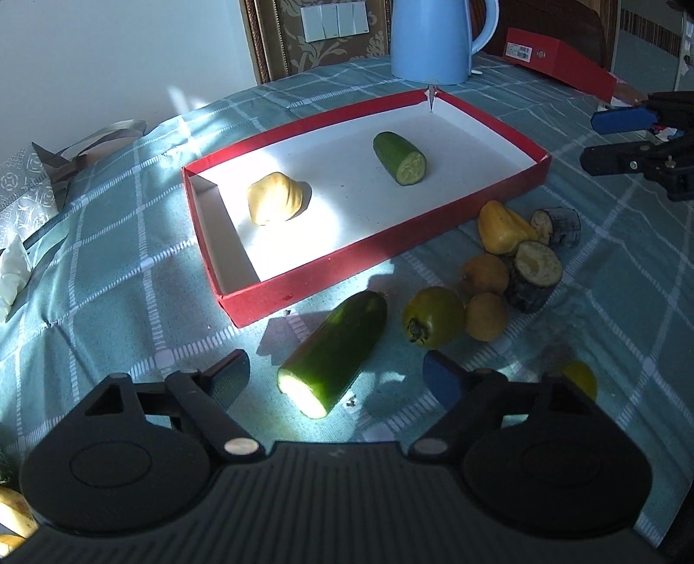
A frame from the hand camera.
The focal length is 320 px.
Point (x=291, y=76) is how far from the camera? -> About 58.2 centimeters.
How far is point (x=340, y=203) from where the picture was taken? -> About 26.6 centimeters.
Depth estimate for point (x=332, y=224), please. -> About 25.0 centimeters.
